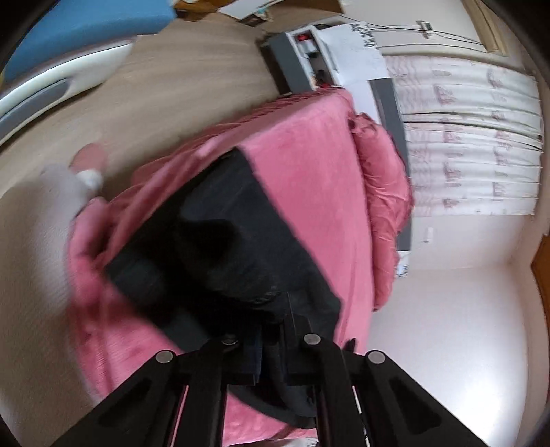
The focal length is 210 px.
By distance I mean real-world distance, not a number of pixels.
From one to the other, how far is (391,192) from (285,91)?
1.096m

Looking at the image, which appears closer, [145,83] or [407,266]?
[145,83]

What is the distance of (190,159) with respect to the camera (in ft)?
0.794

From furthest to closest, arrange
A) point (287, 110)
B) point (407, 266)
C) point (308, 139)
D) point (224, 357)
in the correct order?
point (407, 266) > point (287, 110) > point (308, 139) > point (224, 357)

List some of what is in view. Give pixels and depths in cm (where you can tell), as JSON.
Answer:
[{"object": "wooden floor", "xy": [154, 89], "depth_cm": 52.8}, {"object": "pink duvet", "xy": [382, 192], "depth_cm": 115.5}, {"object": "pink slipper", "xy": [87, 159]}, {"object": "white curtain", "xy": [474, 137]}, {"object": "pink bed cover", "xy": [309, 165], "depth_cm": 41.5}]

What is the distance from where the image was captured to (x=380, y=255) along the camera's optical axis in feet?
4.619

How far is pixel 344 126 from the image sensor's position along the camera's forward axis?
84.7 centimetres

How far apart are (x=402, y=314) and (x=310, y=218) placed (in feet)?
8.228

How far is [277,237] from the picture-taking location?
0.171 m

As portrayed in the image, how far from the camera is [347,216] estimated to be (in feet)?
2.185

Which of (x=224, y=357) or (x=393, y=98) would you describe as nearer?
(x=224, y=357)

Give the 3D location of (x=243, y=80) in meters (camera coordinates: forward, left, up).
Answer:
(0.961, 0.156, 0.920)

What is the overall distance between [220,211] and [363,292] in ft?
3.407

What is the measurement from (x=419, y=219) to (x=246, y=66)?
2.275 metres

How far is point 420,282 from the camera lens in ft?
7.636

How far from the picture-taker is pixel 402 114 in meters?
1.329

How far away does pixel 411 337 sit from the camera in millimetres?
1833

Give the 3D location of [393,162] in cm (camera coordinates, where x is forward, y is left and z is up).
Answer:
(109.0, -75.9, 48.3)
